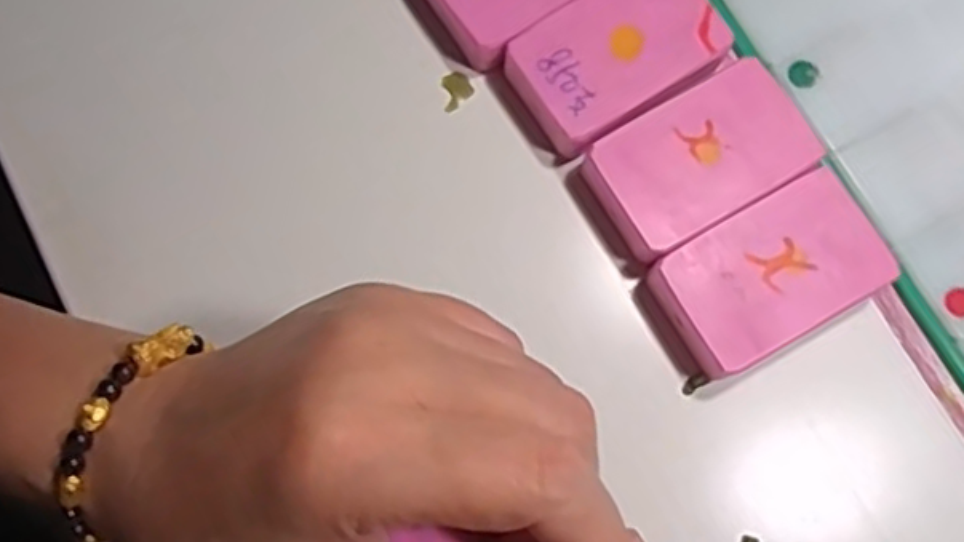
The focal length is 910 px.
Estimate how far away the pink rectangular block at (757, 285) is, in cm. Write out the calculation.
Edges: (677, 335), (870, 220)
Real span ≈ 7.7 cm
Apparent span = √((870 − 677)² + (335 − 220)²) = 225 px
Distance from the camera = focal length × real span ÷ apparent span = 910 × 7.7 ÷ 225 = 31.1 cm
